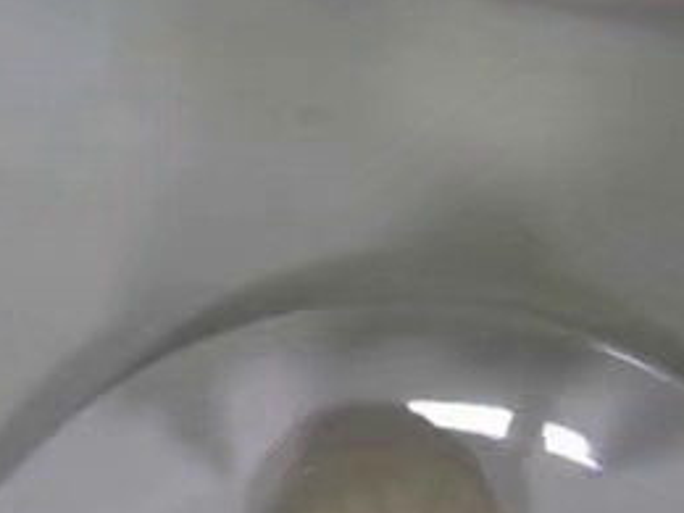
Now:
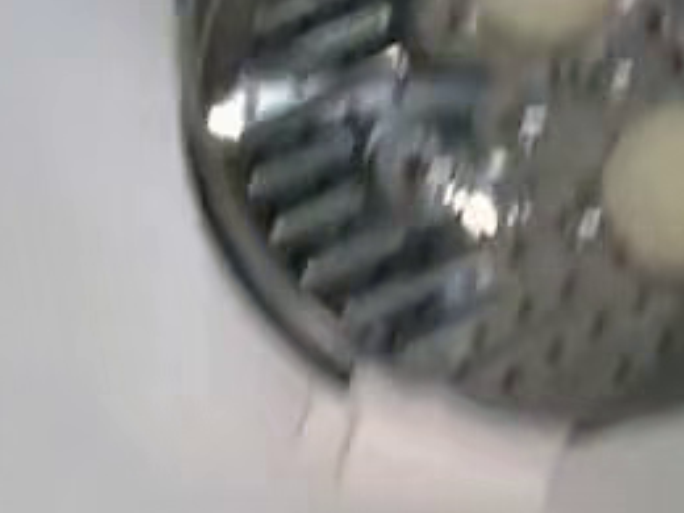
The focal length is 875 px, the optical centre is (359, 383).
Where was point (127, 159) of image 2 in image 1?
out of view
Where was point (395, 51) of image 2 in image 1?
out of view
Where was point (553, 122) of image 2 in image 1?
out of view
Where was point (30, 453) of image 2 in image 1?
out of view
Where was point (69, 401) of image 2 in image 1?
[45, 58]
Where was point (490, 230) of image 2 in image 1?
out of view
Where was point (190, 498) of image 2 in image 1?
[278, 185]
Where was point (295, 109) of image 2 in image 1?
out of view
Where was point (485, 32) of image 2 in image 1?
out of view
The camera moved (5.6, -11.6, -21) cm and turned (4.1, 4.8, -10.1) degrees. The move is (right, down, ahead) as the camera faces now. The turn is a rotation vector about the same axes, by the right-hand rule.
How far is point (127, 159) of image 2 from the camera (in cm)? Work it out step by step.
In image 1: out of view, so can't triangulate
Depth by eye: about 52.0 cm
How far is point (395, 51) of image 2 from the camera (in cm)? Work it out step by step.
In image 1: out of view, so can't triangulate
Depth by eye: about 39.4 cm
